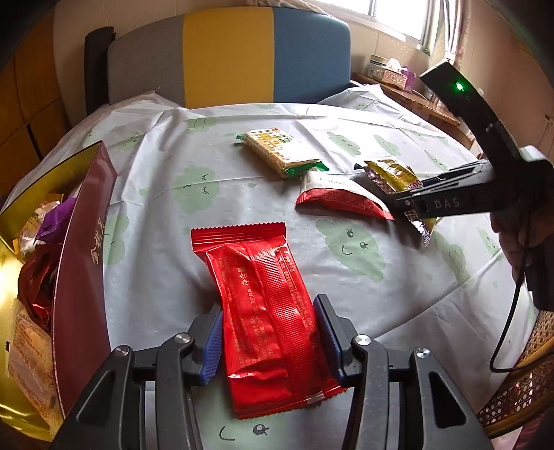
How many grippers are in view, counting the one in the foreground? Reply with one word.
Two
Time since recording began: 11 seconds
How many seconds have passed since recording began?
11 seconds have passed since recording began.
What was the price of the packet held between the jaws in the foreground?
I can't tell its price from the photo.
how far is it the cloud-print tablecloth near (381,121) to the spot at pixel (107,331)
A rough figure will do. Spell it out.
Fifty-five centimetres.
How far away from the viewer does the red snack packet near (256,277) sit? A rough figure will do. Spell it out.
Eleven centimetres.
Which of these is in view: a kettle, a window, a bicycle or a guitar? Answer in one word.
Window
